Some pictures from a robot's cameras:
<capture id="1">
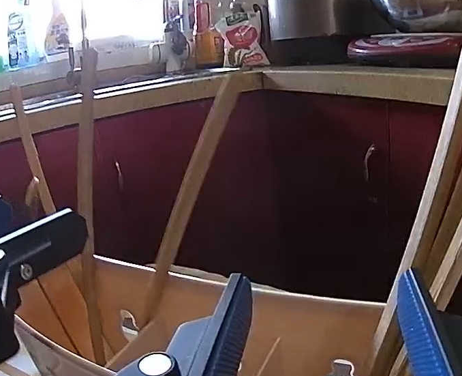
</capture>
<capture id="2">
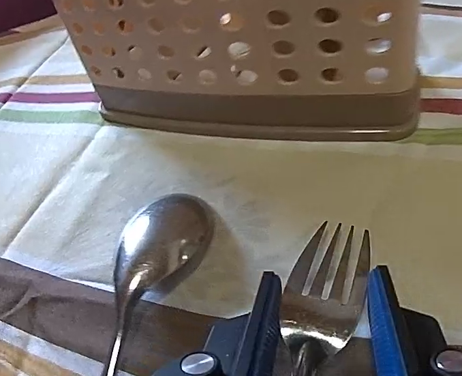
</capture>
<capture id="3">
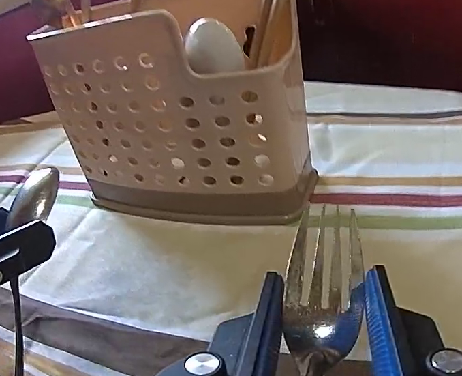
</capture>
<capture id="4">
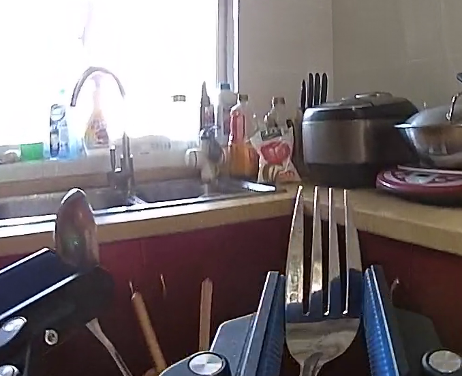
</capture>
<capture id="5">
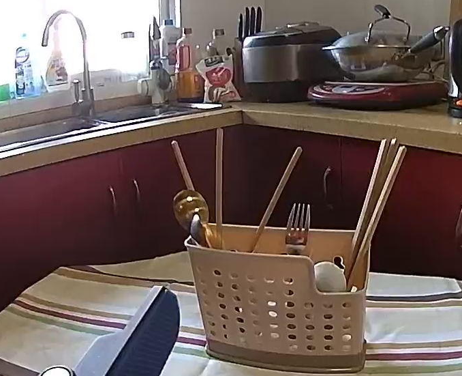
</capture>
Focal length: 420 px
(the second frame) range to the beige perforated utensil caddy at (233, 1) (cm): 15.1
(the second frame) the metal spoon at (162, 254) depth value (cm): 15.6
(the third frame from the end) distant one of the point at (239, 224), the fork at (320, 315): point at (239, 224)
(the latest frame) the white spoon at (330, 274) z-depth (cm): 37.9
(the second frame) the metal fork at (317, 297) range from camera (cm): 11.1
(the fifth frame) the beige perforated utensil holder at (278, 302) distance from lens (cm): 40.1
